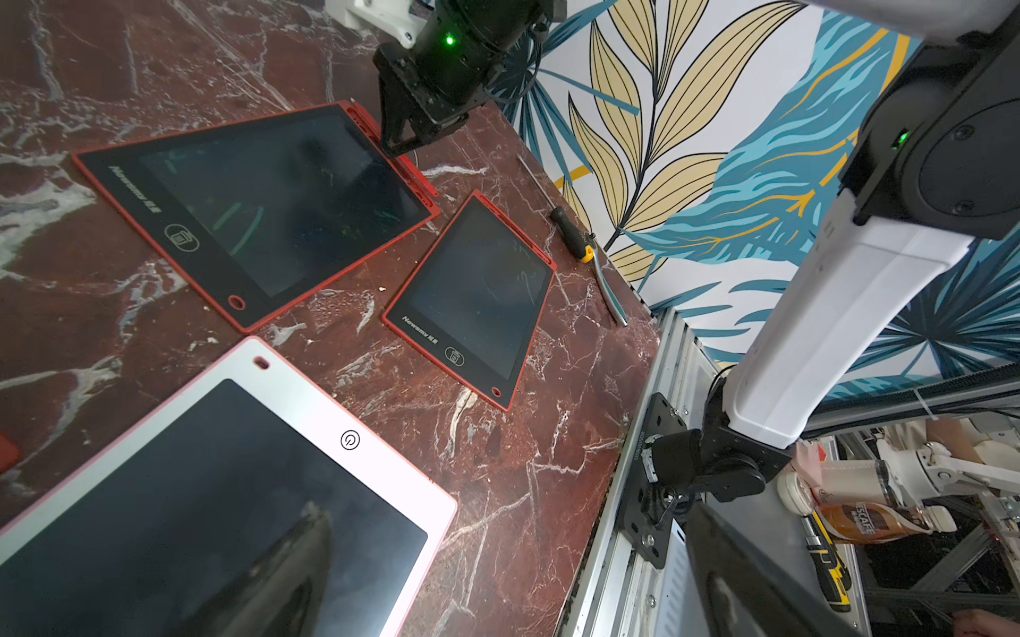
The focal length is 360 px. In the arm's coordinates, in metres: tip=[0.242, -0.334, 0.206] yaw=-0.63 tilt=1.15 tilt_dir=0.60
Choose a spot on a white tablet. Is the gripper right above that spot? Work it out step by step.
White tablet: pixel (249, 518)
Spot straight below the gripper: (328, 544)
Gap right in the image ≈ -0.045 m
Gap up in the image ≈ 0.011 m
Image right, in the arm's axes = (cos(yaw), sin(yaw)) = (cos(-0.63), sin(-0.63)) = (0.808, -0.589)
Image up, in the arm's axes = (-sin(yaw), cos(yaw)) = (0.589, 0.808)
Move = gap right × image right + gap up × image up = -0.045 × (0.808, -0.589) + 0.011 × (0.589, 0.808) = (-0.030, 0.035) m
Target = tip + move = (0.242, -0.334) + (-0.030, 0.035) = (0.212, -0.299) m
Distance to move = √((-0.030)² + 0.035²) = 0.046 m
Lined up (within 0.02 m)? 0.046 ≥ 0.02, so no
